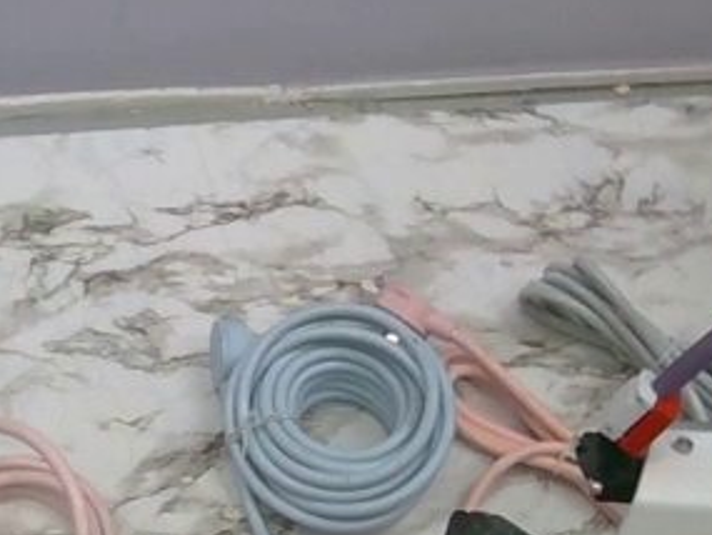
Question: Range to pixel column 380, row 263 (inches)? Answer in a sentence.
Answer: Pixel column 380, row 263 sits 26.0 inches from the camera.

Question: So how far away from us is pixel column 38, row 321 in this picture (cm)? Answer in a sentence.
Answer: Along the camera's viewing axis, pixel column 38, row 321 is 57.9 centimetres out.

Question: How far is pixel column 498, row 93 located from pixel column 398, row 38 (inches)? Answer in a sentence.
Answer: Pixel column 398, row 38 lies at a distance from pixel column 498, row 93 of about 3.2 inches.

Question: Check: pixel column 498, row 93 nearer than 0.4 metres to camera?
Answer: No.

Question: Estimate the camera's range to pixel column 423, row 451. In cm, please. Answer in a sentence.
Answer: The camera is separated from pixel column 423, row 451 by 51.7 centimetres.

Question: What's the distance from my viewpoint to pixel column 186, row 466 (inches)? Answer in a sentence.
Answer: The depth of pixel column 186, row 466 is 21.2 inches.

